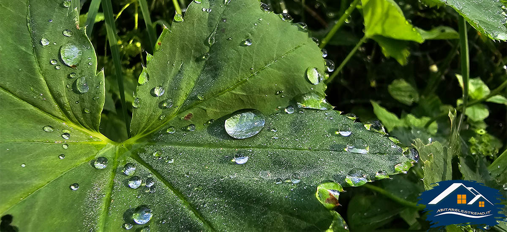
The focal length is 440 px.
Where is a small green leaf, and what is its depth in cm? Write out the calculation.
Pixel: (403, 91)
Edges: (389, 84), (418, 101)
Size in the image = √((418 - 389)² + (101 - 84)²) = 34 px
Real size ≈ 1.2 cm
Depth = focal length × real size / size in the image = 440 × 1.2 / 34 = 15.5 cm
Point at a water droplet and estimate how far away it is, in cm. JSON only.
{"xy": [245, 123], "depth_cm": 10.1}
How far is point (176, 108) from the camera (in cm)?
10.2
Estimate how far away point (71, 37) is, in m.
0.098
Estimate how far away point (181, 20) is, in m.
0.102
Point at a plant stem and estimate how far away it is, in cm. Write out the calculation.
Pixel: (463, 65)
Edges: (458, 133), (462, 17)
Size in the image = √((462 - 458)² + (133 - 17)²) = 116 px
Real size ≈ 3.3 cm
Depth = focal length × real size / size in the image = 440 × 3.3 / 116 = 12.5 cm
